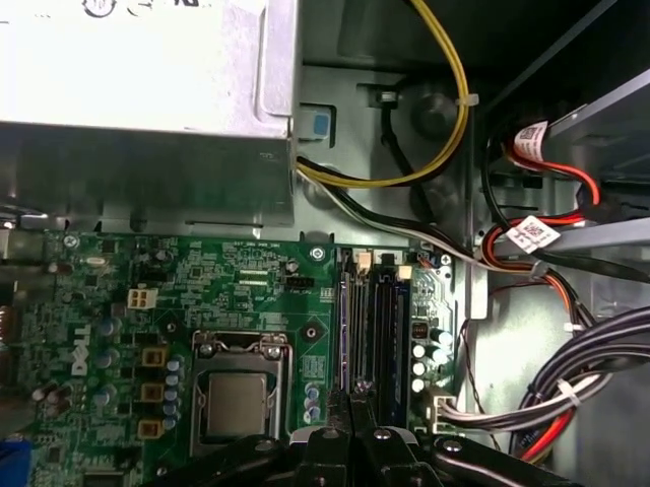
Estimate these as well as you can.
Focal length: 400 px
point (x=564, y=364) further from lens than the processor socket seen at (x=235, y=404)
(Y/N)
N
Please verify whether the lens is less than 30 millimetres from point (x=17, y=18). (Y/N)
N
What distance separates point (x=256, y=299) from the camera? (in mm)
220 millimetres
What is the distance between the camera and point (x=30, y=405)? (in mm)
206 millimetres
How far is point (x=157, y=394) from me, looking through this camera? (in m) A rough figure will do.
0.21 metres
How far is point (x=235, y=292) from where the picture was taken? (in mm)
220 millimetres
